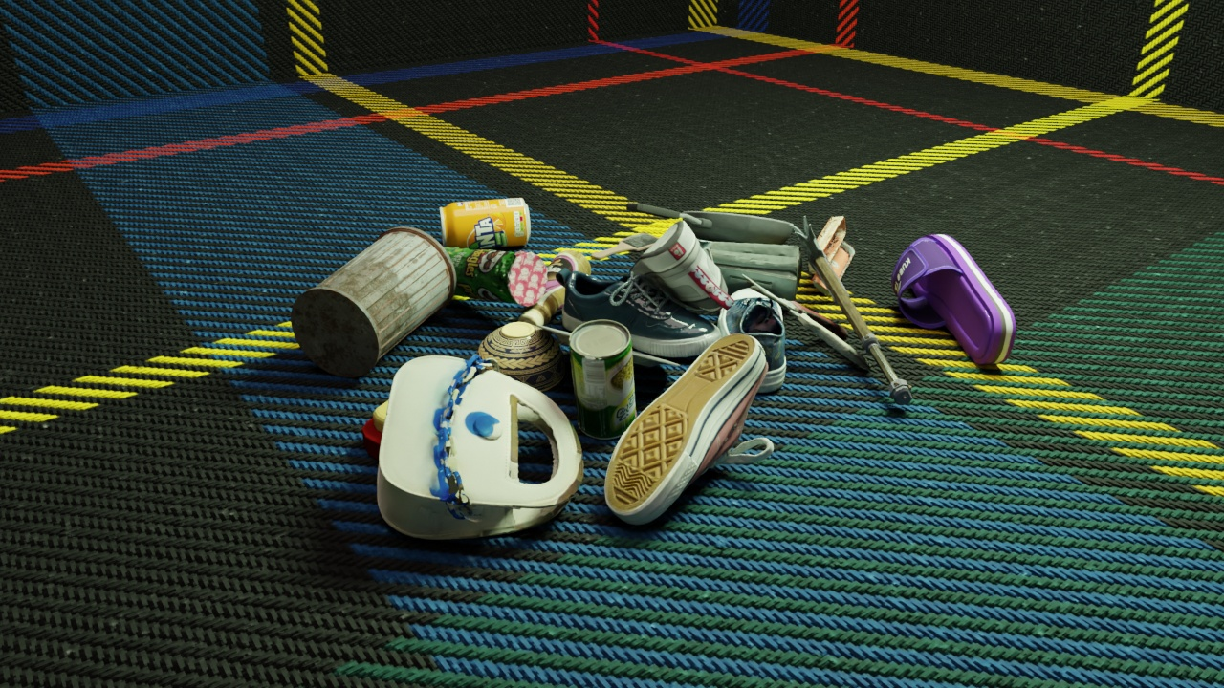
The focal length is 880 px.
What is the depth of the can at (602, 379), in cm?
95.6
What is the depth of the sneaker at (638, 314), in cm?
115.8
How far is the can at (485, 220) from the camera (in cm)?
144.8
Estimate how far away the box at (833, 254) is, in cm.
135.1
